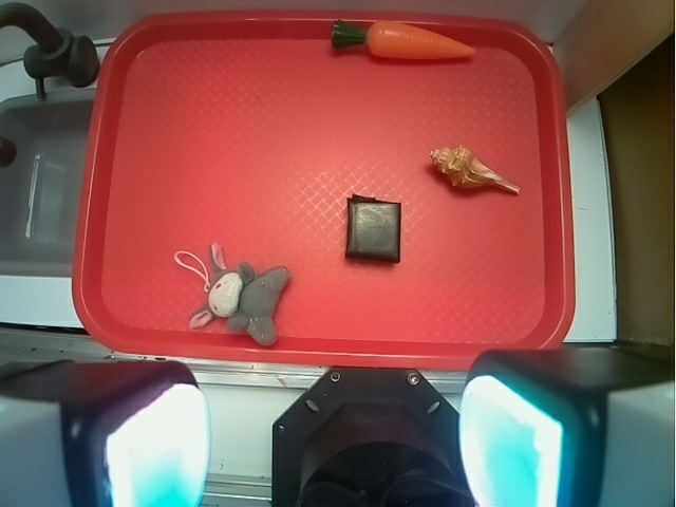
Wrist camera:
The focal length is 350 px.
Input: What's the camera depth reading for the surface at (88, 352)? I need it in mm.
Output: 304 millimetres
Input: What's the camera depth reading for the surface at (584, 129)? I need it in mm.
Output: 314 millimetres
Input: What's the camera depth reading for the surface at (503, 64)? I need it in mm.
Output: 315 millimetres
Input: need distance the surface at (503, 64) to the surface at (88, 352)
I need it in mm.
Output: 468 millimetres
